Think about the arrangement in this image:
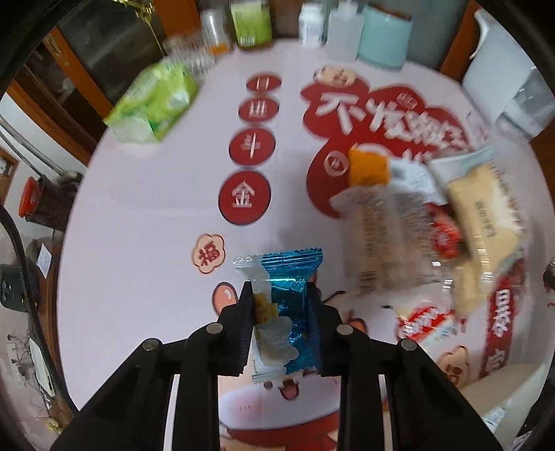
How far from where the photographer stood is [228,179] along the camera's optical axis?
21.7 centimetres

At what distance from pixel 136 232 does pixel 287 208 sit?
17.2 centimetres

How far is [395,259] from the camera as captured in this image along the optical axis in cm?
14.3

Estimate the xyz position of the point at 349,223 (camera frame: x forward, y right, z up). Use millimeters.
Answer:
(172, 61, 9)

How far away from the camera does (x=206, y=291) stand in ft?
0.61

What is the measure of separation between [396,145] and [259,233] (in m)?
0.20

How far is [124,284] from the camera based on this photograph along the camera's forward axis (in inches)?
7.56

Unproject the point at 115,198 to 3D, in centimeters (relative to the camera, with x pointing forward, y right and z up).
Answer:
(22.4, -21.5, 4.9)

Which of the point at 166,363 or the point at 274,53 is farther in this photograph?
the point at 274,53

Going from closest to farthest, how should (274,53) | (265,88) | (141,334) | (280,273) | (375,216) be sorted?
(280,273)
(375,216)
(141,334)
(265,88)
(274,53)

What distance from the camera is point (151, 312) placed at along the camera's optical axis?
0.18m

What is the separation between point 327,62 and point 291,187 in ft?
0.91

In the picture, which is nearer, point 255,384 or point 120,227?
point 255,384

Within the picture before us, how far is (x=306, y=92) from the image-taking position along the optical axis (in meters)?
0.25

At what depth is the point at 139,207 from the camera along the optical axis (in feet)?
0.71

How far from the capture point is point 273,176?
215 millimetres

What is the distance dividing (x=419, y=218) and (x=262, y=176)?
0.16 meters

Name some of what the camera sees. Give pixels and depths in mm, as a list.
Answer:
- pink printed tablecloth (138,208): 216 mm
- green tissue pack (156,100): 224 mm
